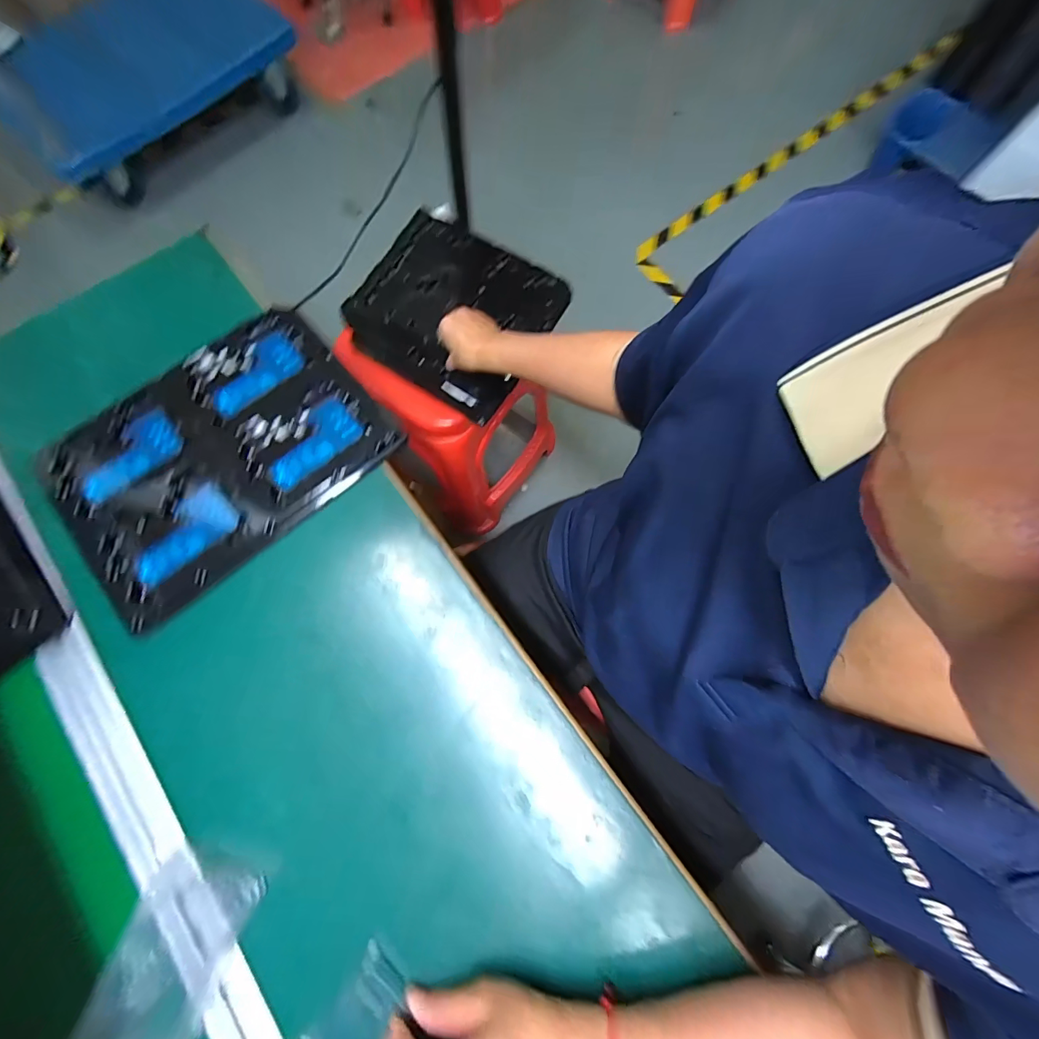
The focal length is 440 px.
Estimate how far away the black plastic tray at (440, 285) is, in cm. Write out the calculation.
Opposite edges: (360, 284), (515, 383)
Real size: about 30.2 cm
Apparent size = sqrt((515 - 360)^2 + (383 - 284)^2) = 184 px
Distance = focal length * real size / apparent size = 440 * 30.2 / 184 = 72.2 cm
